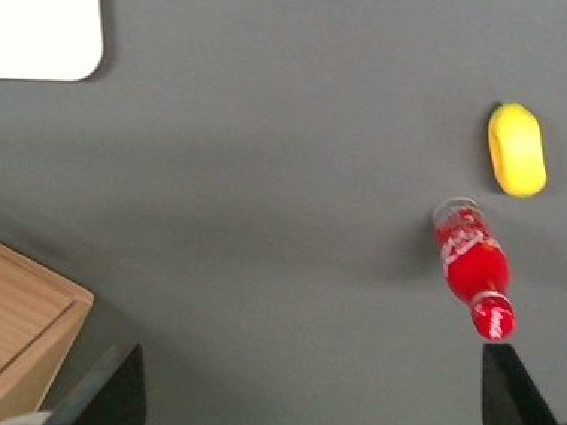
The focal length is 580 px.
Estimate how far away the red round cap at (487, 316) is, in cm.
38.7
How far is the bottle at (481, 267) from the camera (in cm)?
44.2
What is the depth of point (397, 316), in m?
0.59
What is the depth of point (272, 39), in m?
0.52
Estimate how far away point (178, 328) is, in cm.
60.9
